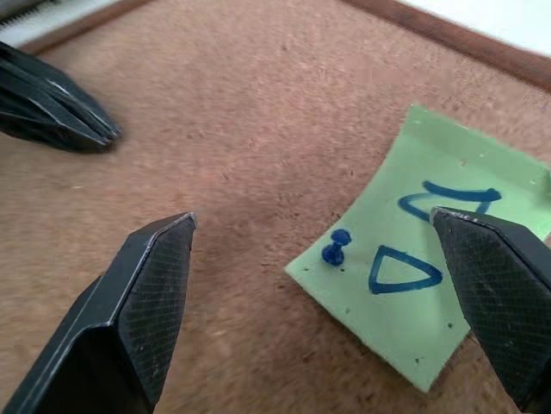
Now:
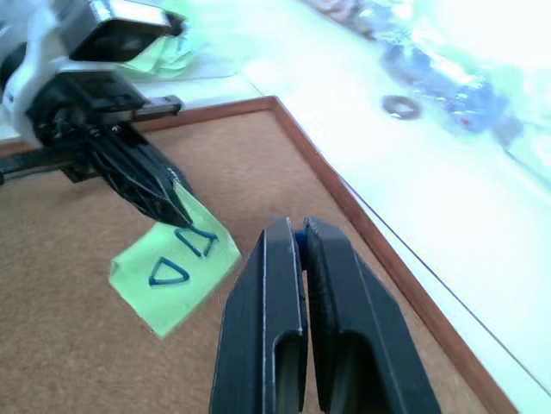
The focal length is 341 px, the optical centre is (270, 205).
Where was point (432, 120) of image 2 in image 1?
out of view
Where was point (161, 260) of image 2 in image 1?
moved
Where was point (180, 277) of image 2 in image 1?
moved
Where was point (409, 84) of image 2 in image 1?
out of view
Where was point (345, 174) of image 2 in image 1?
out of view
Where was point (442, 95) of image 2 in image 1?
out of view
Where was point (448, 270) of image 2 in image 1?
out of view
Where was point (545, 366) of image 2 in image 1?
out of view
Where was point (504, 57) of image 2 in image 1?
out of view
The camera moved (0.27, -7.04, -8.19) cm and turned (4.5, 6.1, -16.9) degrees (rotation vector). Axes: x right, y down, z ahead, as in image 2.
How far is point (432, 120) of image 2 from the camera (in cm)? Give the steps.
Same point in image 1: out of view, so can't triangulate
Estimated depth ≈ 41.4 cm
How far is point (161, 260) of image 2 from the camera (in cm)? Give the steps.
Same point in image 1: it moved, so can't triangulate
Estimated depth ≈ 18.4 cm
